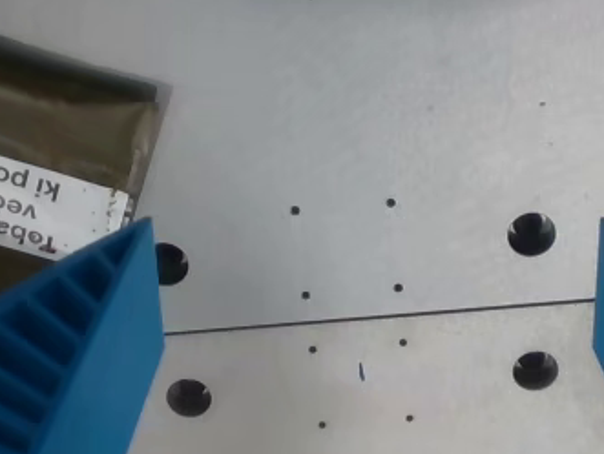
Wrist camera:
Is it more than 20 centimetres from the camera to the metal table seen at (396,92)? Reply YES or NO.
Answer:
YES
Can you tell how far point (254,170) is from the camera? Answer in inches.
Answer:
16.1 inches
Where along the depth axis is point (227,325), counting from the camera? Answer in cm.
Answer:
43.6 centimetres
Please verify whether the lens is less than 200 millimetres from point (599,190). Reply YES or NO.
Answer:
NO
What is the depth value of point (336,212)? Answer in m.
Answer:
0.413 metres
